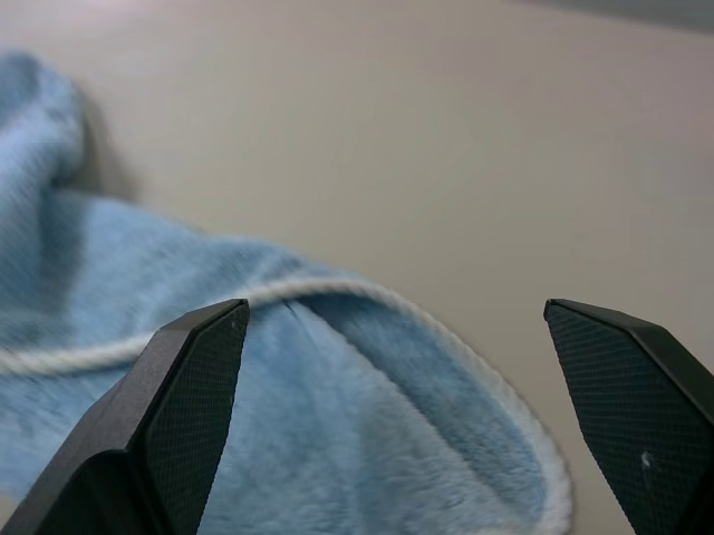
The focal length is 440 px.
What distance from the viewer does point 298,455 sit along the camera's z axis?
0.479ft

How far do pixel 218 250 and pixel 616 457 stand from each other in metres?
0.161

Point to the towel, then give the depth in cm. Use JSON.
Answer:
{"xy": [367, 412], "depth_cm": 13.9}

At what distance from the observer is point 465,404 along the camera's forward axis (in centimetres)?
16.2

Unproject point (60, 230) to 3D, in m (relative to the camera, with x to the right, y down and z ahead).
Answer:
(-0.136, -0.017, 0.204)

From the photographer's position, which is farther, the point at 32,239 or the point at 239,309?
the point at 32,239

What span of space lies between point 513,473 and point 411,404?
1.78 inches

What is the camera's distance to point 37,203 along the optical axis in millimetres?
200

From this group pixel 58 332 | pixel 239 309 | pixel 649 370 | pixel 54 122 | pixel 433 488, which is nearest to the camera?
pixel 649 370

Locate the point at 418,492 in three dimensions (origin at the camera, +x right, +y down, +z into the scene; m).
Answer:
(0.019, 0.064, 0.125)

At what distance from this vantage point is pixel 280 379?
0.162 m

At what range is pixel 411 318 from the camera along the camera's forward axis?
17.7 cm

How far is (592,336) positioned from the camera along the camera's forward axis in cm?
8.4

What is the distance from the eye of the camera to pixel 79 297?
0.614ft

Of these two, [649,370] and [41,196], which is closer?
[649,370]

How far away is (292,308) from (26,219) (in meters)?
0.128

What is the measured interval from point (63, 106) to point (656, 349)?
0.324 metres

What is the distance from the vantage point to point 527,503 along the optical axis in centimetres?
14.5
